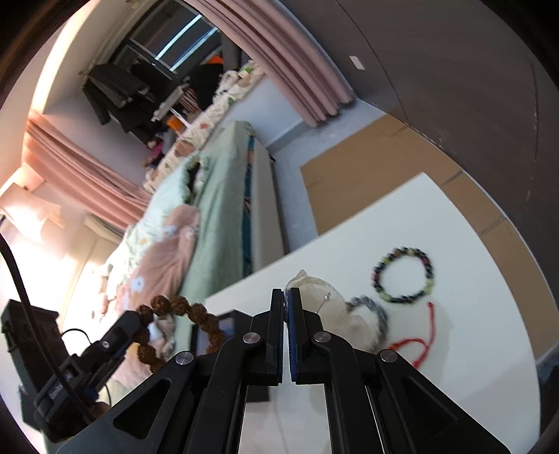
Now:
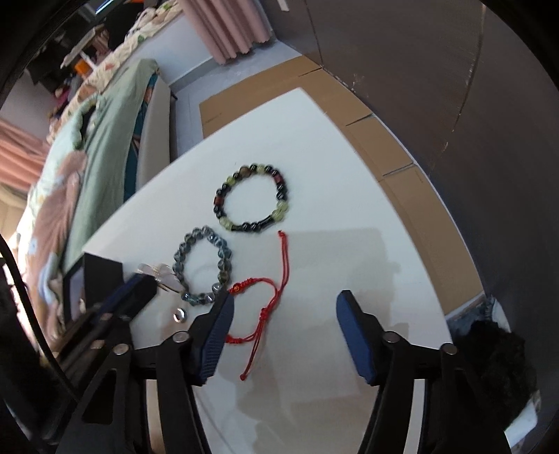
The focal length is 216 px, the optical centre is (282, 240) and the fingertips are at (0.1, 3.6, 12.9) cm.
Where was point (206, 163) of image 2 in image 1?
[357, 242]
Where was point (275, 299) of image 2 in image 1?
[425, 355]
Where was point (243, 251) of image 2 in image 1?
[397, 317]
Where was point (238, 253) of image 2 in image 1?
[393, 318]
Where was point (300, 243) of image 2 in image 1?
[444, 311]
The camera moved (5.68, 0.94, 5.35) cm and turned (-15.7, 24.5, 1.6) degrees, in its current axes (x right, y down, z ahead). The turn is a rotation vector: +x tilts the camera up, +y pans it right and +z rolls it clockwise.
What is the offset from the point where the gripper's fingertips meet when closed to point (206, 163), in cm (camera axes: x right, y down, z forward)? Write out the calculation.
Same point in image 1: (357, 242)
Lens distortion: too large to triangulate
Estimated depth ~ 20.2 cm
Right of the camera ~ -7.8 cm
Down from the camera ~ -7.9 cm
From the fingertips = (right, down, depth) - fingertips = (-7.8, -7.9, 20.2) - (0.1, 3.6, 12.9) = (-7.9, -11.5, 7.3) cm
Would the fingertips close on that exact spot? no
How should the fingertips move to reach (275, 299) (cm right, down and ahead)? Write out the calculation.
Same point in image 1: (425, 355)
Lens distortion: too large to triangulate
Estimated depth ~ 14.4 cm
Right of the camera = (x - centre x) * depth / focal length = (275 - 282) * 14.4 / 216 = -0.5 cm
Down from the camera = (y - centre y) * depth / focal length = (299 - 240) * 14.4 / 216 = 3.9 cm
From the fingertips = (right, down, depth) - fingertips = (-0.5, 3.9, 14.4) - (0.1, 3.6, 12.9) = (-0.6, 0.3, 1.5) cm
Would the fingertips close on that exact spot? maybe
